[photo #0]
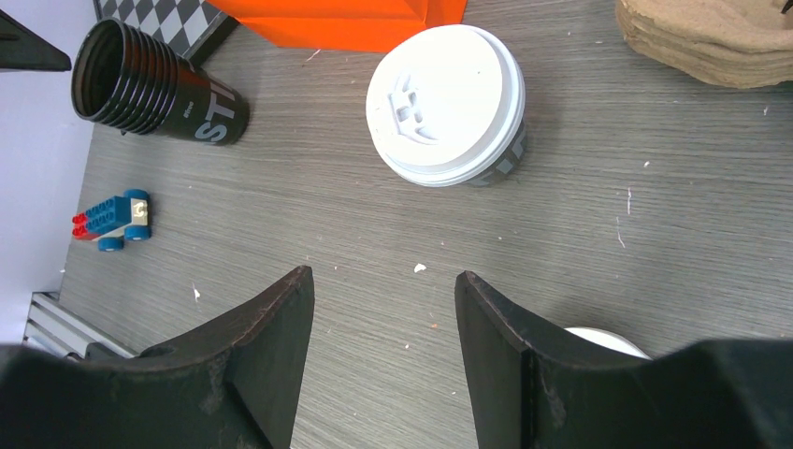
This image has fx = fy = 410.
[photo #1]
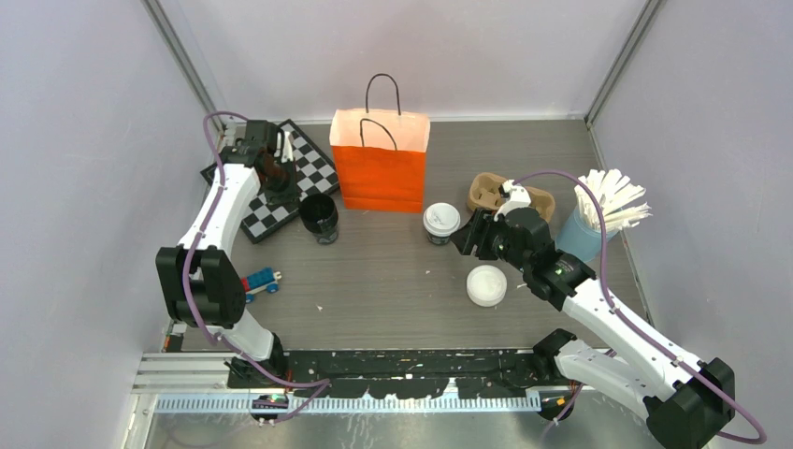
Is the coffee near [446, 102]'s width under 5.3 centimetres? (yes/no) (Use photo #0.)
No.
